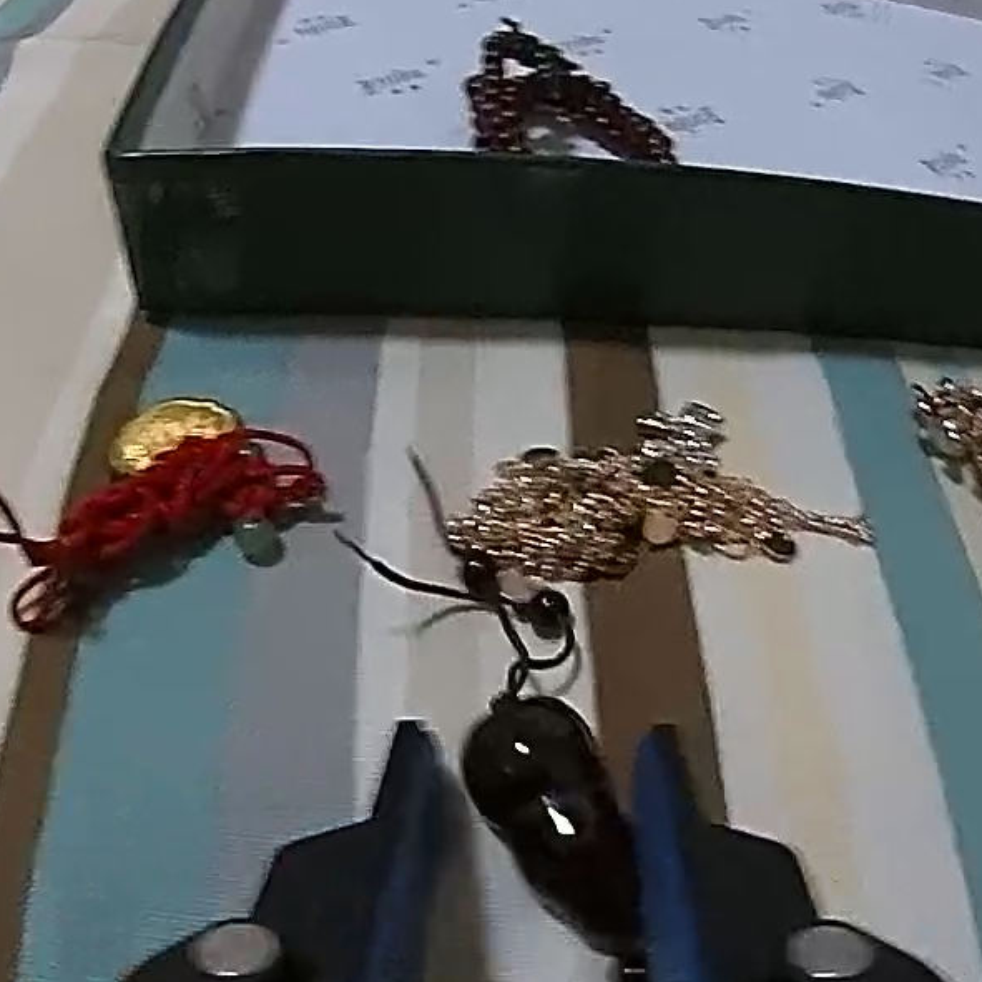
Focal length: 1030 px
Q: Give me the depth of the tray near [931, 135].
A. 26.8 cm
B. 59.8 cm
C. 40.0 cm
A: A. 26.8 cm
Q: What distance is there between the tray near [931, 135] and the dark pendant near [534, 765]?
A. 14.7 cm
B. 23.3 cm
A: B. 23.3 cm
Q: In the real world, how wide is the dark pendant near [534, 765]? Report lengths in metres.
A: 0.014 m
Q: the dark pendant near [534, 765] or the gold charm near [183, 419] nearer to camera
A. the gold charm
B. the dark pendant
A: B. the dark pendant
